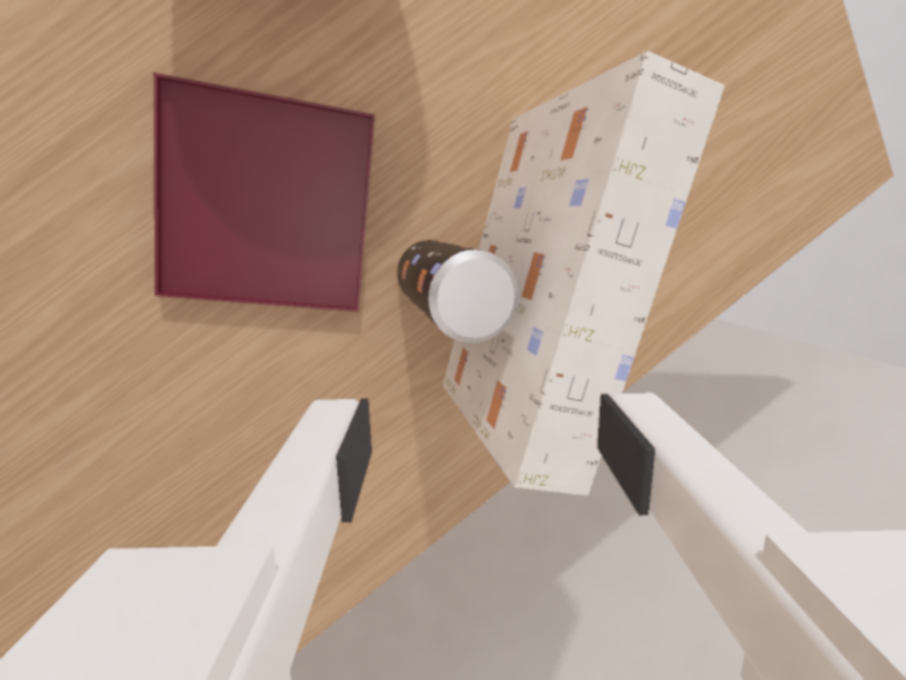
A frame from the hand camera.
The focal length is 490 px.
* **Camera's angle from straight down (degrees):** 20 deg
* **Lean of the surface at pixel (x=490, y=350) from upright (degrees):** 0 deg
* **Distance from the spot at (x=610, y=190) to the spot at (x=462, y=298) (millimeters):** 94 millimetres
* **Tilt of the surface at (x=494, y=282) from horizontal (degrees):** 0 deg
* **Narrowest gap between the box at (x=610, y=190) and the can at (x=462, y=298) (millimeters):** 10 millimetres
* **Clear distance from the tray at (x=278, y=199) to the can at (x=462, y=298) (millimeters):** 28 millimetres
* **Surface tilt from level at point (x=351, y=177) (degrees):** 0 deg
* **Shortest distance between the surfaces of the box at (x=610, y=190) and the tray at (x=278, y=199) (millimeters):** 85 millimetres
